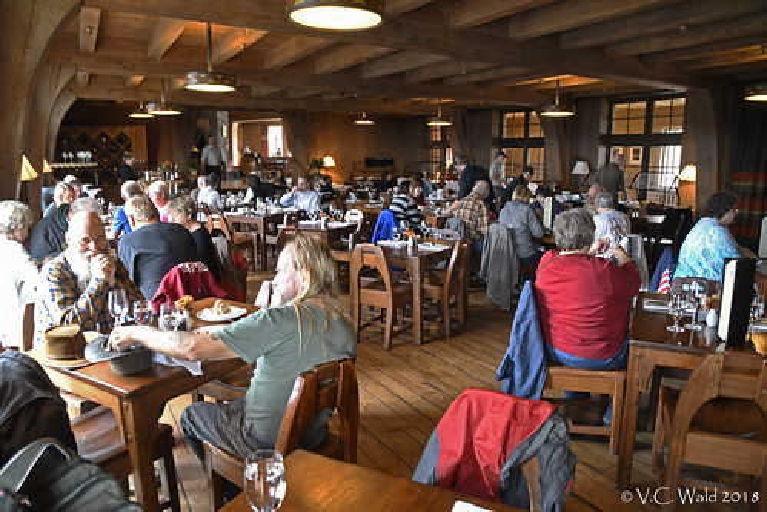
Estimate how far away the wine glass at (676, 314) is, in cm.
263.9
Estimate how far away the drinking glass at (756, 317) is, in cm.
273.6
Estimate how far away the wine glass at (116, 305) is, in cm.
232.2
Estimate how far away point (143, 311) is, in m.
2.279
